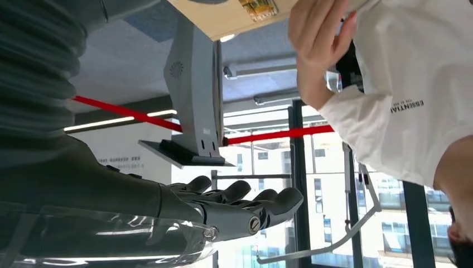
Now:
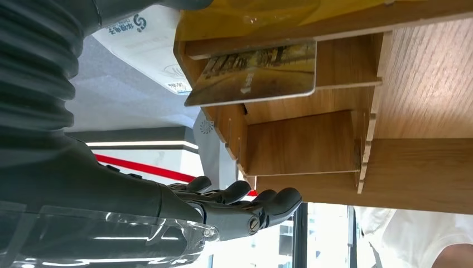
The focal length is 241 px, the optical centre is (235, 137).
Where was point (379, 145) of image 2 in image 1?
out of view
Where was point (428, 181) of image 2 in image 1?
out of view
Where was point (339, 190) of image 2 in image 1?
out of view
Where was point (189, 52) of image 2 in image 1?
out of view
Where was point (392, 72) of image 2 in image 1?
out of view
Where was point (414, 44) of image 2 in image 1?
out of view
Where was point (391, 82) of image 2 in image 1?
out of view
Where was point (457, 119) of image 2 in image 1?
out of view
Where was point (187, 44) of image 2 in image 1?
out of view
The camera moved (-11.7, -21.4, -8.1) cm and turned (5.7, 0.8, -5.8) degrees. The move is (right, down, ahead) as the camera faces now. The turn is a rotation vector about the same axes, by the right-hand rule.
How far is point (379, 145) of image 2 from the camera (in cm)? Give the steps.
Same point in image 1: out of view, so can't triangulate
Depth ≈ 21.9 cm
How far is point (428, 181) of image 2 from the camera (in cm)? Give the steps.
Same point in image 1: out of view, so can't triangulate
Depth ≈ 19.8 cm
